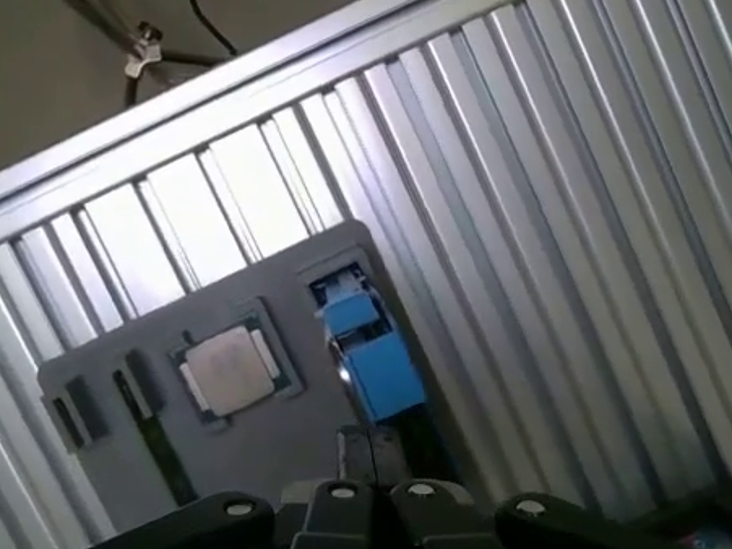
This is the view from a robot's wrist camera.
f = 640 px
[INFO] farther-by the point at (38,98) vs the point at (508,393): 669 mm
[INFO] the point at (377,5) range from camera: 358 mm
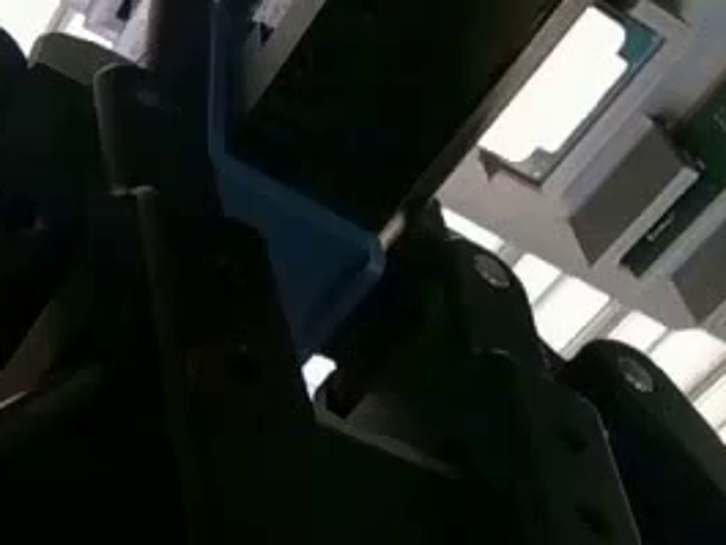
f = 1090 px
[INFO] farther-by the point at (675,28) vs the point at (69,56): 134 mm
[INFO] the point at (708,157) range from camera: 272 mm
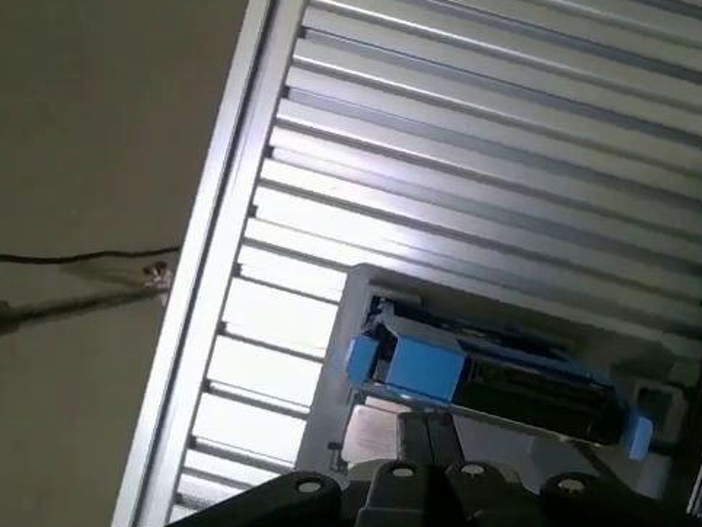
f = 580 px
[INFO] farther-by the point at (92,125) vs the disk at (501,379): 975 mm
[INFO] the point at (342,32) range from camera: 374 mm
